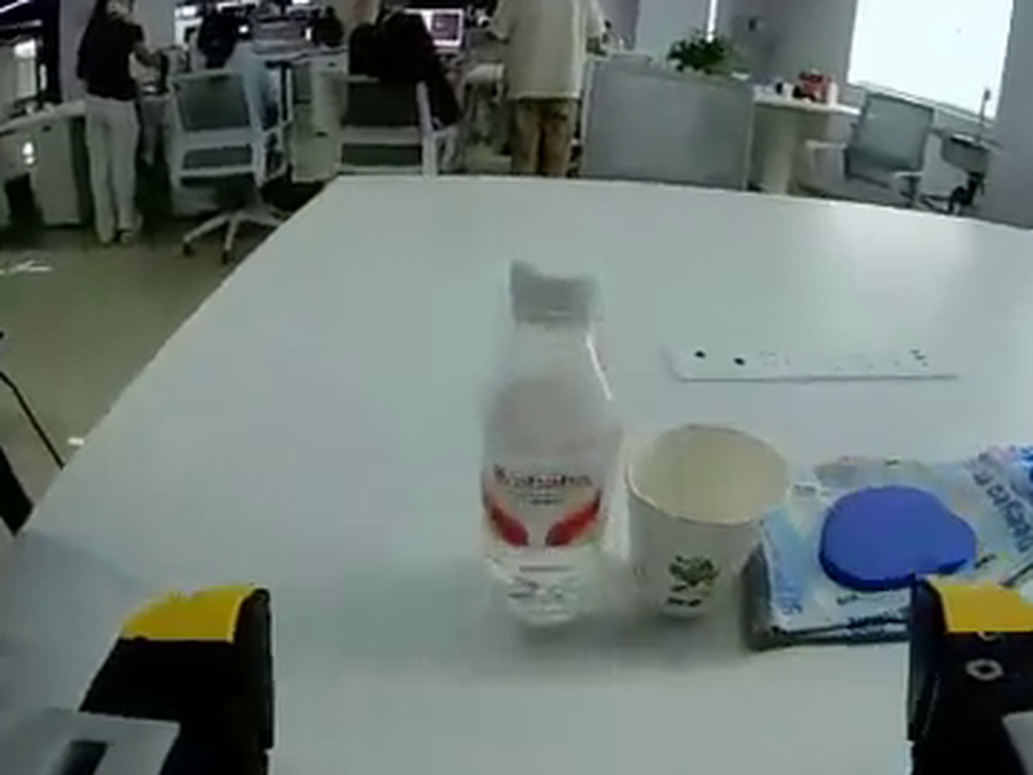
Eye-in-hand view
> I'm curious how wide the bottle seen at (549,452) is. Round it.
Somewhere near 5 cm.
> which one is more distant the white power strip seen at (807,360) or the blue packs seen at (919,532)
I think the white power strip.
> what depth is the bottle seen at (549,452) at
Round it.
Roughly 21 cm from the viewpoint.
